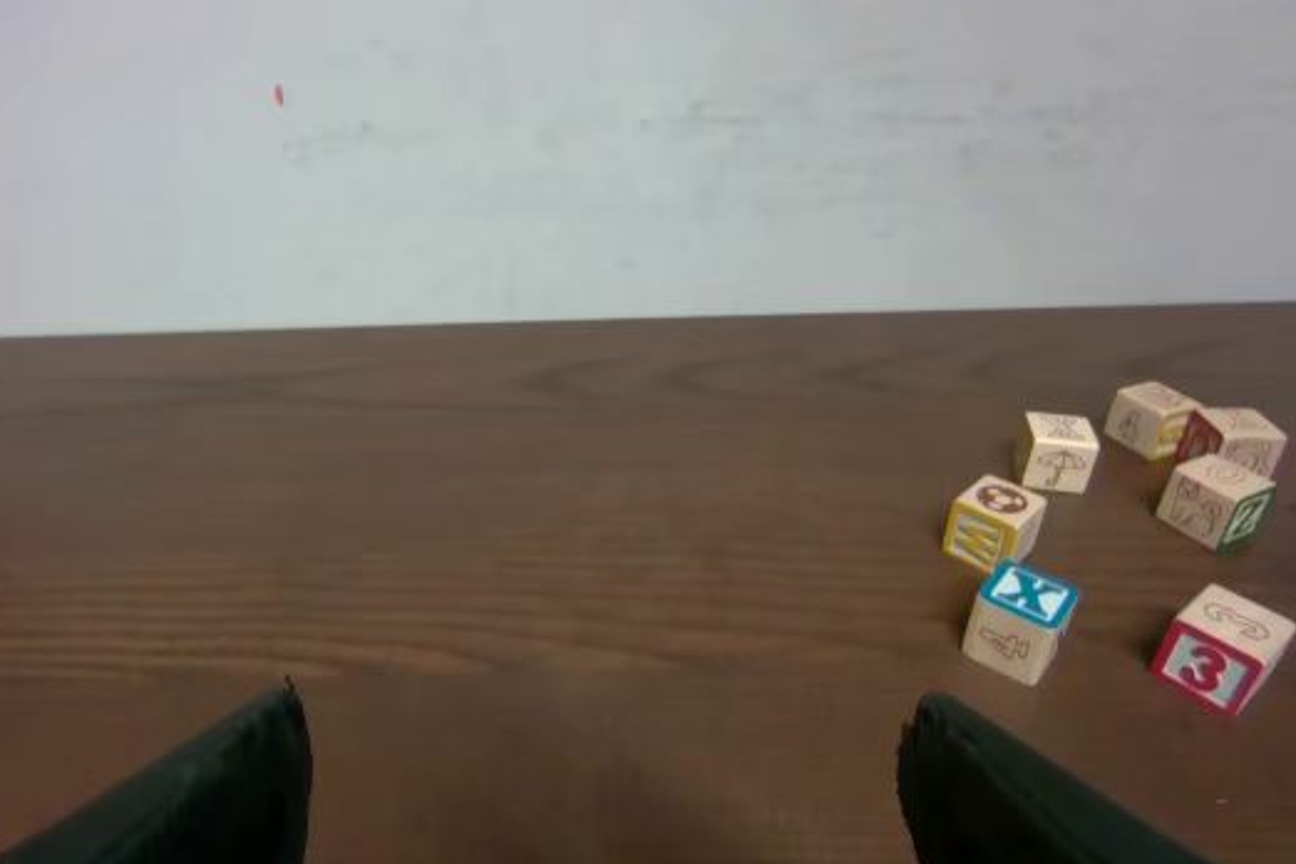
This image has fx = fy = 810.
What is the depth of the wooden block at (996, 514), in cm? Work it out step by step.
True span ≈ 4.0 cm
Edges: (976, 567), (1009, 484)
Span in the image = √((1009 - 976)² + (567 - 484)²) = 89 px
Distance = focal length × true span / span in the image = 810 × 4.0 / 89 = 36.4 cm
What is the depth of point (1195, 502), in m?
0.37
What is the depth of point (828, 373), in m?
0.53
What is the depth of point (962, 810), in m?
0.08
